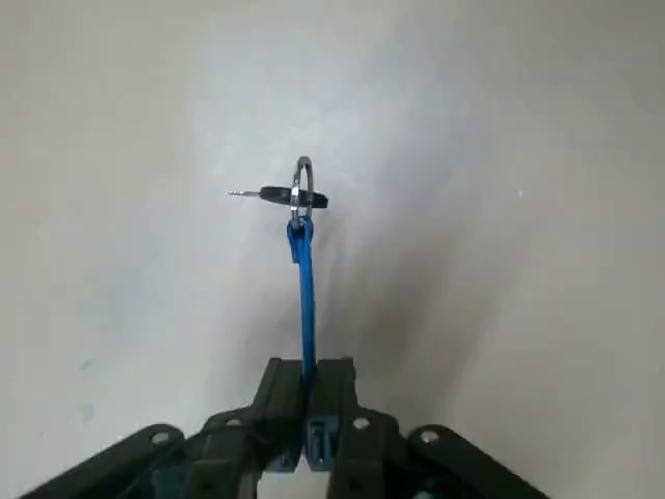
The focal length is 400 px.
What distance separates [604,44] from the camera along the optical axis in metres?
0.254

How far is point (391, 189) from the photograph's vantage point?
0.870 feet

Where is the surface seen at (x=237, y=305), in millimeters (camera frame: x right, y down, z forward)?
(-67, 35, 275)

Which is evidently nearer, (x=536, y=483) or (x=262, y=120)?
(x=262, y=120)

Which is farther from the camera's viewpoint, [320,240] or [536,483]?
[536,483]

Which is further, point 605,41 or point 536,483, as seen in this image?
point 536,483

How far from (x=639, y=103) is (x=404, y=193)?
163 millimetres

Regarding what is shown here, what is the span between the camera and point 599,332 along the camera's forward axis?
278 mm

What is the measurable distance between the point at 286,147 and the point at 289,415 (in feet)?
0.628

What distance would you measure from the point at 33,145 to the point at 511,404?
370 millimetres

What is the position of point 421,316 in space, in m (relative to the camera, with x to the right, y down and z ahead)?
(0.059, 0.043, 0.276)

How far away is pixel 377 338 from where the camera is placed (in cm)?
27.7

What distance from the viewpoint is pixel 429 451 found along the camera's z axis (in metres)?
0.093

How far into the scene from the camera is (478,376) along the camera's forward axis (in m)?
0.281

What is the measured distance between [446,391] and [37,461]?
0.298 meters

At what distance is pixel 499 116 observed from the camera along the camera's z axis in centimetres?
26.0

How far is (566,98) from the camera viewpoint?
0.258 metres

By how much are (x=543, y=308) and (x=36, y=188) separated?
35.2 centimetres

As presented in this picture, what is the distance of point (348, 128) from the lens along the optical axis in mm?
260

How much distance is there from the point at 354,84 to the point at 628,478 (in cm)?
34.0

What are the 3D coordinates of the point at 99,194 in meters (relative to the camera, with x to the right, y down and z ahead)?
(-0.157, -0.039, 0.265)
